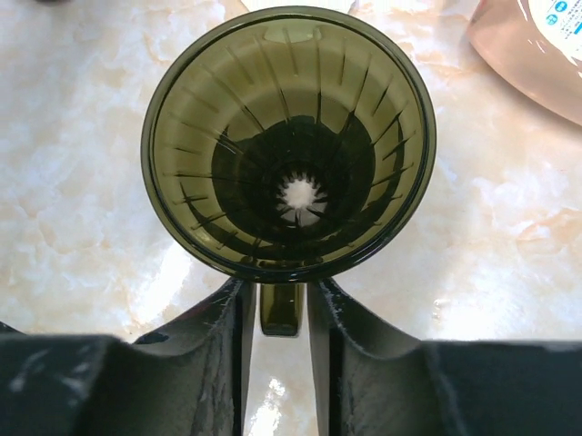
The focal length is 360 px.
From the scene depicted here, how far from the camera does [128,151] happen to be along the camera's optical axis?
22.5cm

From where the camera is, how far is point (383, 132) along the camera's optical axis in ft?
0.418

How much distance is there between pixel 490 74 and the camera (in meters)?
0.205

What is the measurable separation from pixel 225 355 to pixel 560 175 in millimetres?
206

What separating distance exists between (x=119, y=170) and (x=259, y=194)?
0.112 metres

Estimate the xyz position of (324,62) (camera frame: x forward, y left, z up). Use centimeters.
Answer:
(12.8, -1.2, 5.7)

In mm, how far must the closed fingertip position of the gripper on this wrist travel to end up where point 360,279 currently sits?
64

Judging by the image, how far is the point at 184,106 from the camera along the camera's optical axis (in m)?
0.126

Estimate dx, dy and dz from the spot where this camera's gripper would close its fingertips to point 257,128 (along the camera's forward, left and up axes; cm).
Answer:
(0.4, 1.1, 6.0)

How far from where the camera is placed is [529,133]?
7.75 inches

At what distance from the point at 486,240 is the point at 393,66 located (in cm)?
12.3

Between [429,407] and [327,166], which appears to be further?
[327,166]

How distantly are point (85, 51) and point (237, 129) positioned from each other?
17.1 centimetres

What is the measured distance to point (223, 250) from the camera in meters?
0.115

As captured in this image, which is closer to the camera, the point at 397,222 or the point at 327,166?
the point at 397,222

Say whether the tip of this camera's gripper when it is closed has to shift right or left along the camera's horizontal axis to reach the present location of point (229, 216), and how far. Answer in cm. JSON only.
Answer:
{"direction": "left", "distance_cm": 2.1}

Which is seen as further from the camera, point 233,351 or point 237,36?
point 237,36

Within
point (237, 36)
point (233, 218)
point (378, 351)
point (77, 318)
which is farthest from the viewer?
point (77, 318)

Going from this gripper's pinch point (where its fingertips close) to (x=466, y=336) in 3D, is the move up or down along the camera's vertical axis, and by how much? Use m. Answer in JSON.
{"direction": "down", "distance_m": 0.040}

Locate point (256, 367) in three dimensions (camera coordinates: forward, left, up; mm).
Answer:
(195, 19, -80)

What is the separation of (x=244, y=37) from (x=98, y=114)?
0.510 feet

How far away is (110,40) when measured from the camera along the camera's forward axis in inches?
9.46

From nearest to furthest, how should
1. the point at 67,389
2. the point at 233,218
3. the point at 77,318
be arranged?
the point at 67,389 → the point at 233,218 → the point at 77,318

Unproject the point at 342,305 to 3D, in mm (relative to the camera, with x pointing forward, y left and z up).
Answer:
(96, -14, -23)

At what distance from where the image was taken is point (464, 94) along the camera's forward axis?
205mm

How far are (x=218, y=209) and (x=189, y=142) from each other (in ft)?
0.090

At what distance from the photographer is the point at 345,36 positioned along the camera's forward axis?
0.117 metres
